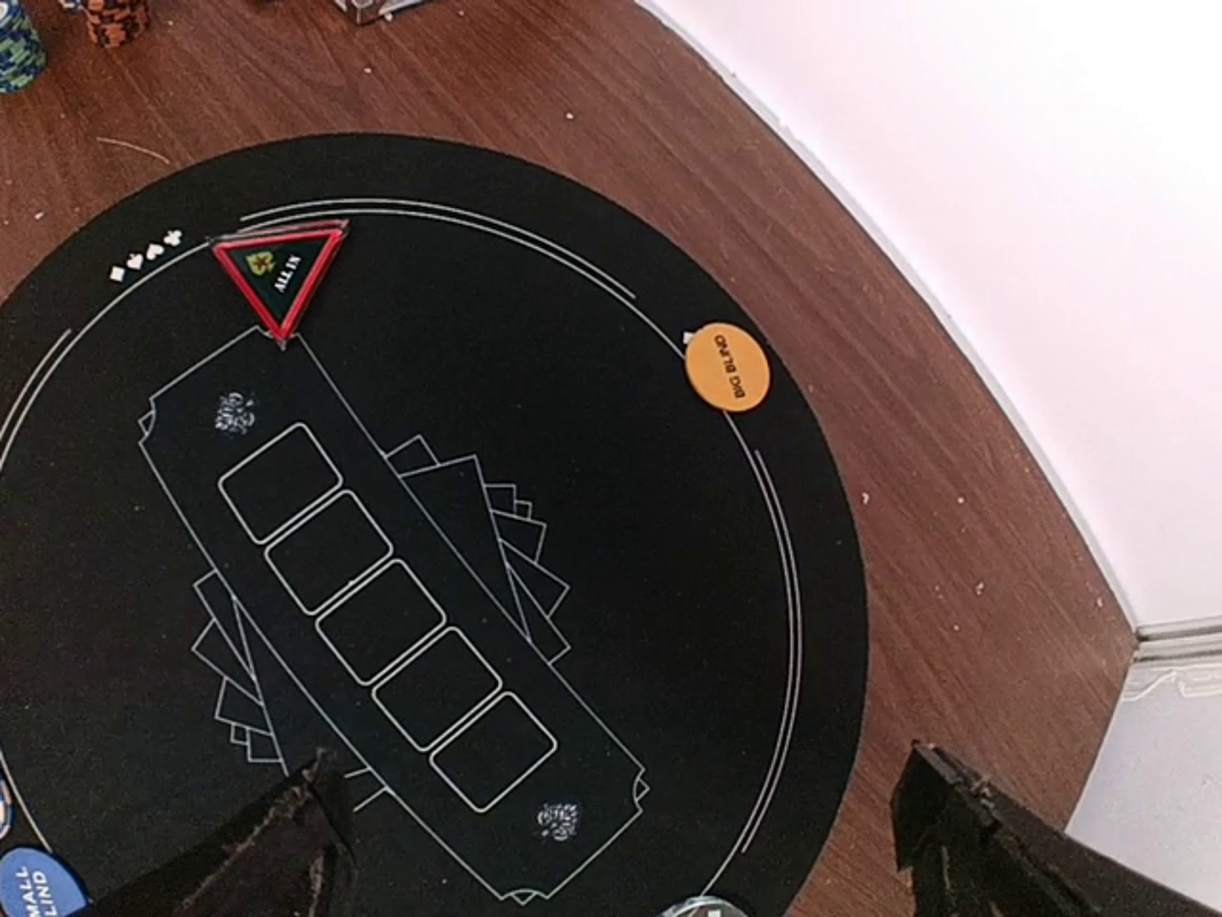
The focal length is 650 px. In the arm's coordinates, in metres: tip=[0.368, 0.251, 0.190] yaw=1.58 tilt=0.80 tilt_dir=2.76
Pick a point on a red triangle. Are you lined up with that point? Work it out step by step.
Red triangle: at (277, 266)
Going straight down, the gripper lands at: (476, 712)
Error right in the image ≈ -0.104 m
Error up in the image ≈ 0.188 m
Image right, in the arm's axes = (cos(yaw), sin(yaw)) = (cos(1.58), sin(1.58)) = (-0.009, 1.000)
Image up, in the arm's axes = (-sin(yaw), cos(yaw)) = (-1.000, -0.009)
Move = error right × image right + error up × image up = -0.104 × (-0.009, 1.000) + 0.188 × (-1.000, -0.009) = (-0.187, -0.106) m
Target = tip + move = (0.368, 0.251) + (-0.187, -0.106) = (0.181, 0.145) m
Length of the move = √((-0.187)² + (-0.106)²) = 0.215 m
Lined up (within 0.02 m)? 0.215 ≥ 0.02, so no
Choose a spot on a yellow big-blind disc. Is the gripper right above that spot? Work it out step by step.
Yellow big-blind disc: at (728, 362)
Going straight down, the gripper lands at: (476, 712)
Error right in the image ≈ 0.123 m
Error up in the image ≈ 0.170 m
Image right, in the arm's axes = (cos(yaw), sin(yaw)) = (cos(1.58), sin(1.58)) = (-0.009, 1.000)
Image up, in the arm's axes = (-sin(yaw), cos(yaw)) = (-1.000, -0.009)
Move = error right × image right + error up × image up = 0.123 × (-0.009, 1.000) + 0.170 × (-1.000, -0.009) = (-0.171, 0.121) m
Target = tip + move = (0.368, 0.251) + (-0.171, 0.121) = (0.197, 0.372) m
Length of the move = √((-0.171)² + 0.121²) = 0.209 m
Lined up (within 0.02 m)? 0.209 ≥ 0.02, so no
